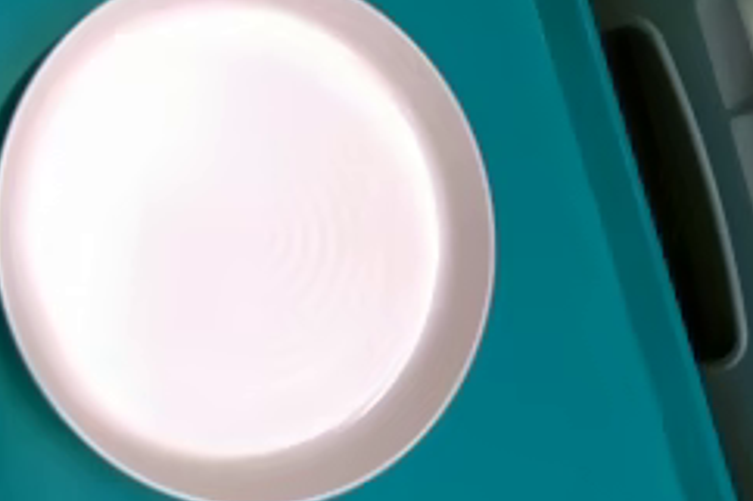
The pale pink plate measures 18.5 cm across.
